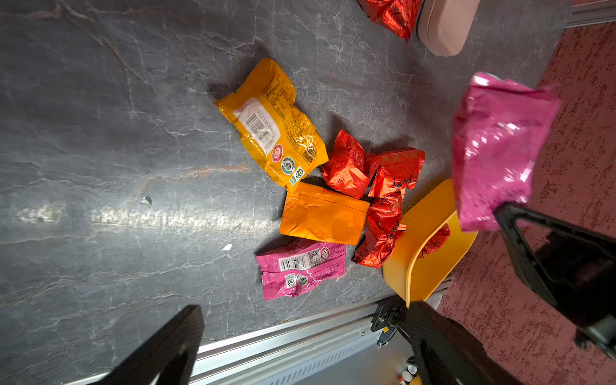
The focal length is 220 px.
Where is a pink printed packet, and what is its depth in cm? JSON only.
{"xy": [298, 265], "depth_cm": 23.3}
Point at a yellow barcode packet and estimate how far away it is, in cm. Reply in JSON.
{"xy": [281, 139], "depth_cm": 17.8}
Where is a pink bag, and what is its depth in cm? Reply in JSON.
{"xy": [505, 114], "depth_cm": 16.4}
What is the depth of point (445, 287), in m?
0.70
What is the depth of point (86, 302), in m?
0.16
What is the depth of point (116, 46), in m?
0.13
